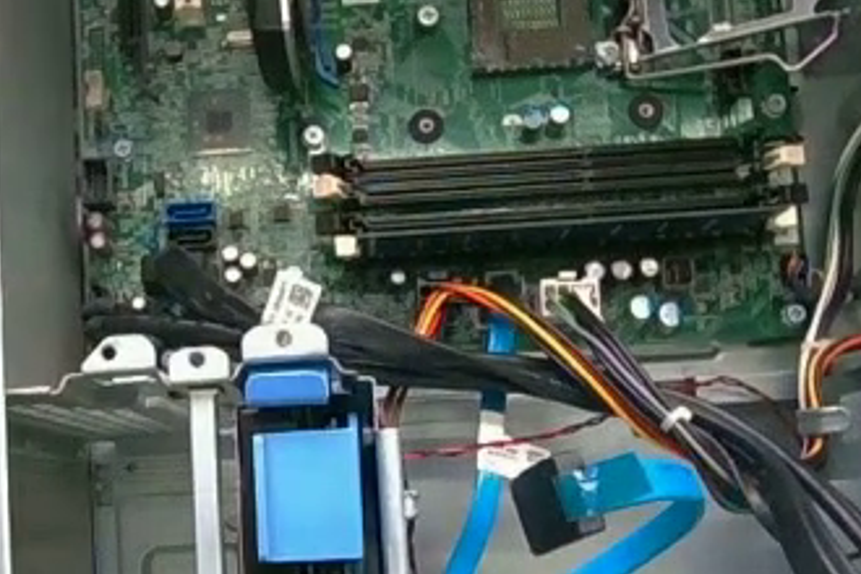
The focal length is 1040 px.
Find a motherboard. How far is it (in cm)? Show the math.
Location: (387, 24)
Edge pixels: (82, 73), (789, 73)
Size in pixels = 789 - 82 = 707 px
Actual size ≈ 24.2 cm
Distance from the camera = focal length · actual size / size in pixels = 1040 · 24.2 / 707 = 35.6 cm
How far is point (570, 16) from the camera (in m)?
0.354
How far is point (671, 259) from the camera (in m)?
0.341
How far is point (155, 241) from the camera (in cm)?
35.4
